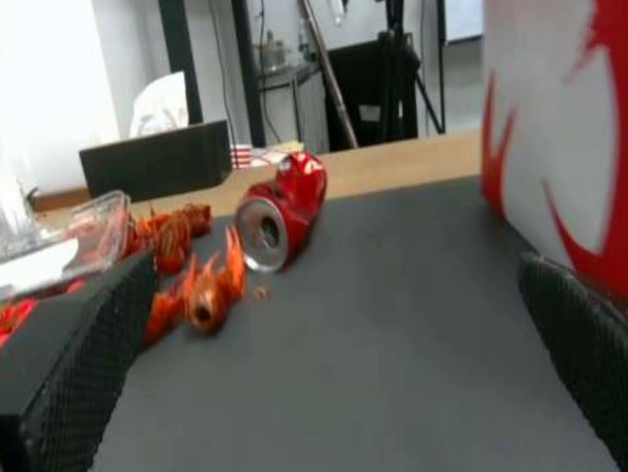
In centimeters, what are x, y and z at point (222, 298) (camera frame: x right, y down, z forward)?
(-6.5, 3.4, 31.0)

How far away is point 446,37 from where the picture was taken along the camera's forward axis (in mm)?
2331

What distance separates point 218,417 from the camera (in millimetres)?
233

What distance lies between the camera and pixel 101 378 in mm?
87

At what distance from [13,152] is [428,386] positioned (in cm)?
91.2

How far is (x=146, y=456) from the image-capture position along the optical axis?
0.712 feet

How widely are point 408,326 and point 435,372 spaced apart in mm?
42

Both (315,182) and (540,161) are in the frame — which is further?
(315,182)

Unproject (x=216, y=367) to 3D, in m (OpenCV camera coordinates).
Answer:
(-0.062, 0.062, 0.272)

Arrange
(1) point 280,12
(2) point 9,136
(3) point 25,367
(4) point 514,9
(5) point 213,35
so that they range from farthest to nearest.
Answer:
1. (1) point 280,12
2. (5) point 213,35
3. (2) point 9,136
4. (4) point 514,9
5. (3) point 25,367

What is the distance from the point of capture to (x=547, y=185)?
26.3 cm

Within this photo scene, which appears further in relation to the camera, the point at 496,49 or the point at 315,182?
the point at 315,182

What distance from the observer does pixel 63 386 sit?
0.074m

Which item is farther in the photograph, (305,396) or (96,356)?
(305,396)

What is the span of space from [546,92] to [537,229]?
0.236ft

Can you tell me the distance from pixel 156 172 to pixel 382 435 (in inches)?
23.40

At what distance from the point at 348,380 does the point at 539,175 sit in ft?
0.493

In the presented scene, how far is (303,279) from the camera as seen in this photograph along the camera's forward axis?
356mm

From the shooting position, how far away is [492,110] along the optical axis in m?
0.341

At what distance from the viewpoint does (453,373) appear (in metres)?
0.231

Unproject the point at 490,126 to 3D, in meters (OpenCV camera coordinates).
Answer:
(0.139, -0.064, 0.351)

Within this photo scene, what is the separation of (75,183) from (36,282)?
46.9cm

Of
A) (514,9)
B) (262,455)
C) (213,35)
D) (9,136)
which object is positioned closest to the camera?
(262,455)
